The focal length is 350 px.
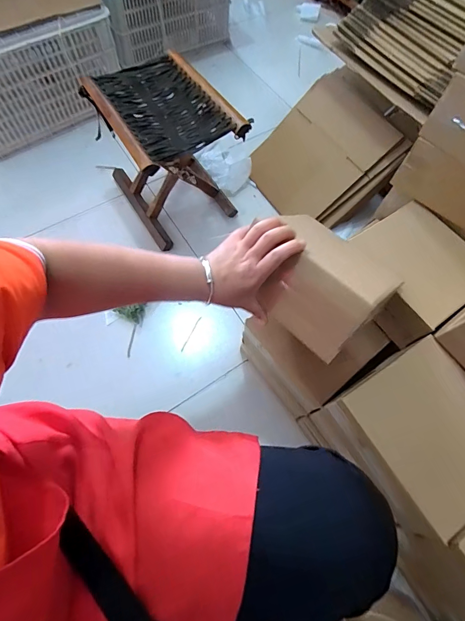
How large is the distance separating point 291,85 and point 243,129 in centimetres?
90.5

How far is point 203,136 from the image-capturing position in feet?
2.367

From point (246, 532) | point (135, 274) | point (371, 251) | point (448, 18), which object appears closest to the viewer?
point (246, 532)

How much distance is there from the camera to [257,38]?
132.1 cm

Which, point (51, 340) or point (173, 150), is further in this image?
point (51, 340)

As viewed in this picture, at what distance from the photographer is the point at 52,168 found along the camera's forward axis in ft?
3.532

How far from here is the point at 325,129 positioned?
3.056 ft

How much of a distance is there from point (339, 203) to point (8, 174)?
3.344 ft

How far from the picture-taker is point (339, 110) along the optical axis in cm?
89.9

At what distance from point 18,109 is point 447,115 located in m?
1.083

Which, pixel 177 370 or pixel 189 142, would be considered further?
pixel 177 370

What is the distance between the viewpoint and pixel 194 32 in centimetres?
121.6

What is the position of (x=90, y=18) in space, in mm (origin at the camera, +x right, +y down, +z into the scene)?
(-390, -803, 875)

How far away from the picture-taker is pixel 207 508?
36.7 centimetres

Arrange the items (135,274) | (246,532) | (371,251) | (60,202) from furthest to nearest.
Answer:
1. (60,202)
2. (371,251)
3. (135,274)
4. (246,532)

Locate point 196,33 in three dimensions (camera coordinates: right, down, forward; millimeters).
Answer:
(-139, -1054, 1226)

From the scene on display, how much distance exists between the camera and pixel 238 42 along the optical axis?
51.28 inches

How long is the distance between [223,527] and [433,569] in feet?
1.820

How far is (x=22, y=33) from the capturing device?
82.2cm

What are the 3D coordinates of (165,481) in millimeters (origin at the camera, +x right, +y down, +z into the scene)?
(-69, 171, 383)

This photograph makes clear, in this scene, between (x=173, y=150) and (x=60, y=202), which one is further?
(x=60, y=202)

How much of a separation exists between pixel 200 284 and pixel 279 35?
4.700 feet

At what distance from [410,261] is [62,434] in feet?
1.913
